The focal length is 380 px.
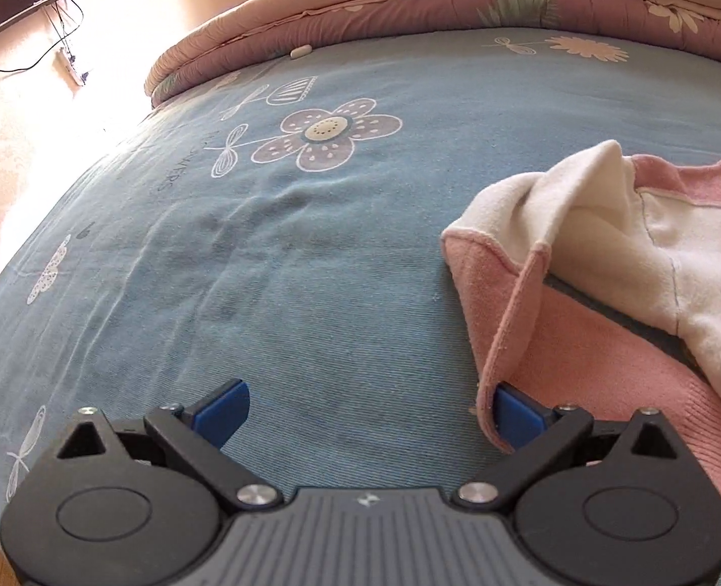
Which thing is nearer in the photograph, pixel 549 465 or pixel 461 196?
pixel 549 465

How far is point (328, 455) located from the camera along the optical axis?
17.9 cm

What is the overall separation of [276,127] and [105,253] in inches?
10.67

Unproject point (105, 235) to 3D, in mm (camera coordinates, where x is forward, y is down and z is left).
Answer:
(415, -77, 339)

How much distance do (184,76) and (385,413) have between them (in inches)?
43.19

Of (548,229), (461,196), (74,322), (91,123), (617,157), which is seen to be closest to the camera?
(548,229)

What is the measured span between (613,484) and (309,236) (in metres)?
0.262

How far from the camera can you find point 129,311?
0.297 metres

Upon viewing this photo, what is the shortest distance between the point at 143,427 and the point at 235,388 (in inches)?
1.82

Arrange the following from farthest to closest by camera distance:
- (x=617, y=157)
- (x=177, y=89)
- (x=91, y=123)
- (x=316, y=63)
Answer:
(x=91, y=123)
(x=177, y=89)
(x=316, y=63)
(x=617, y=157)

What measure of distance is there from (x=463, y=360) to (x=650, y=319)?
0.112m

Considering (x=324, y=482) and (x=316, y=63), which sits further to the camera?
(x=316, y=63)

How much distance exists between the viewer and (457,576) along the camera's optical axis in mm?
41

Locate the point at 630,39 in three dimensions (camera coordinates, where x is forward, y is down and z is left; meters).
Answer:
(0.469, -0.505, -0.532)

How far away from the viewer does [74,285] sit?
36.6 centimetres

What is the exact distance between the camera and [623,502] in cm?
4.8

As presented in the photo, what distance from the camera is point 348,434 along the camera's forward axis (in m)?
0.184

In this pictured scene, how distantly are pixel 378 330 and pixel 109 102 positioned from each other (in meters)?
1.687

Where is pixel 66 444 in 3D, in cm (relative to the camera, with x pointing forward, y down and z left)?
(6.6, 3.7, 7.3)

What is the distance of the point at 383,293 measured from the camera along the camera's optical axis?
9.20 inches

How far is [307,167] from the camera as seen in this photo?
0.356 meters

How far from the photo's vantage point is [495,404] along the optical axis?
13.1 cm

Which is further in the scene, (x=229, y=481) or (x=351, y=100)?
(x=351, y=100)
